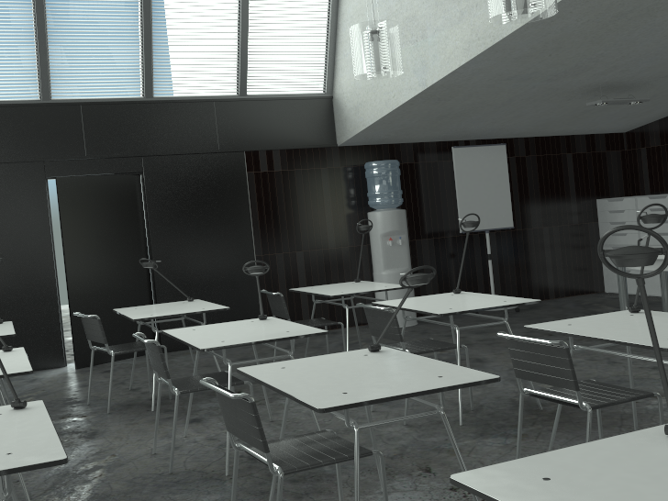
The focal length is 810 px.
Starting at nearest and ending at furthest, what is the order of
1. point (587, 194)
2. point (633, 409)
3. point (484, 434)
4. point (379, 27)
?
point (633, 409) < point (484, 434) < point (379, 27) < point (587, 194)

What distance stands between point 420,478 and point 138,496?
1349mm

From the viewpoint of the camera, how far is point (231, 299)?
840 cm

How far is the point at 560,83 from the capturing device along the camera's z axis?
764 cm

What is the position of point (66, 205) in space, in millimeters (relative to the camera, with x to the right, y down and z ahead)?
(-2501, -415, 7488)

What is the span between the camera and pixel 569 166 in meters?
10.1

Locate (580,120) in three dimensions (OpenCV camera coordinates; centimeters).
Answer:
(281, -148, 940)

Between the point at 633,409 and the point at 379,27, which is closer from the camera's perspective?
the point at 633,409

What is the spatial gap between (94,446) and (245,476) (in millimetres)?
1239

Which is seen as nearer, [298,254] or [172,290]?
[172,290]

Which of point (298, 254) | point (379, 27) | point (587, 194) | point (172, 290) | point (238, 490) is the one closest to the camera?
point (238, 490)

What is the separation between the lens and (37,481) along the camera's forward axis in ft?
13.9

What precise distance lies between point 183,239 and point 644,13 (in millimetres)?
4654

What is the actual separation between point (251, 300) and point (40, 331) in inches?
83.5

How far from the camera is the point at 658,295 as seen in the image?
9.56 m

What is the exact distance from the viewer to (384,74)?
5.98 m

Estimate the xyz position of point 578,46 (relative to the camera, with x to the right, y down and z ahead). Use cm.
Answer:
(195, -163, 656)

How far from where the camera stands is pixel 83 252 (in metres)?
7.59

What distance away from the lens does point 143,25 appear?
25.4 feet

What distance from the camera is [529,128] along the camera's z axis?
944 cm

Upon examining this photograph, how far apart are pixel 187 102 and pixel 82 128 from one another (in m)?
1.10

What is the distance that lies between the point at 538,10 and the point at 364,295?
5054 millimetres

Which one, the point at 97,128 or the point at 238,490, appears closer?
the point at 238,490
